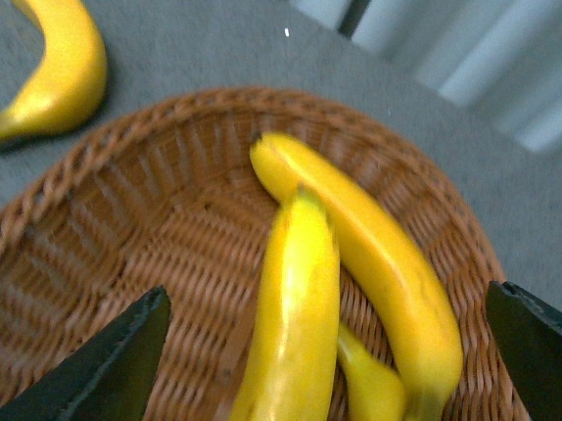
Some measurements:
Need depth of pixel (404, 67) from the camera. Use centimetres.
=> Maybe 46.6cm.
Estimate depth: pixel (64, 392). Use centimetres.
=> Around 6.4cm.
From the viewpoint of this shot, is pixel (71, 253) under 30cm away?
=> Yes.
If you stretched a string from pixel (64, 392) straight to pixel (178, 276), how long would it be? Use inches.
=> They're about 6.4in apart.
